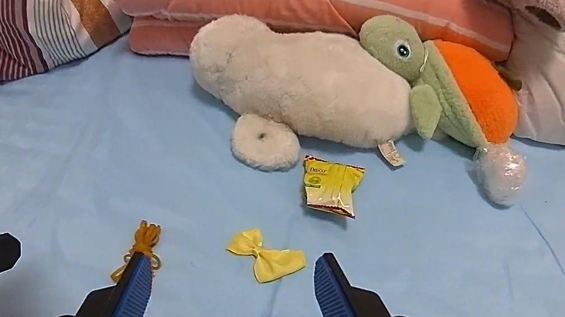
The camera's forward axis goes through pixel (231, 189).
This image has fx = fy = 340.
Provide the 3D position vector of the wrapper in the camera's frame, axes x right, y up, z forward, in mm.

[93, -13, 318]

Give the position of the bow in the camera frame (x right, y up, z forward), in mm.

[30, -74, 300]

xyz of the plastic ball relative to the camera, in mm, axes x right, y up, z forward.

[297, 1, 294]

